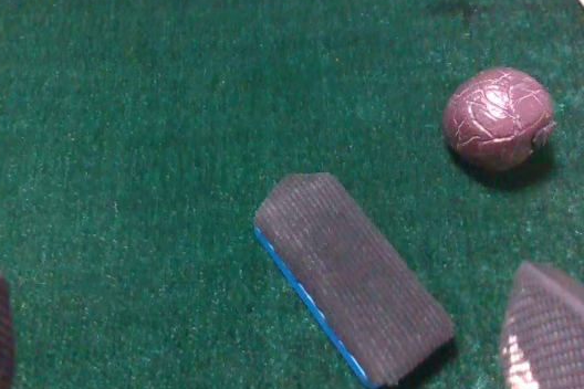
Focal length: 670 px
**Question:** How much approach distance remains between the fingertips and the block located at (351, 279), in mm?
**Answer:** about 186 millimeters

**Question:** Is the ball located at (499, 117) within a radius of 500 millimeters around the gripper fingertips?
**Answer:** yes

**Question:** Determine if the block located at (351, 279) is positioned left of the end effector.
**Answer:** no

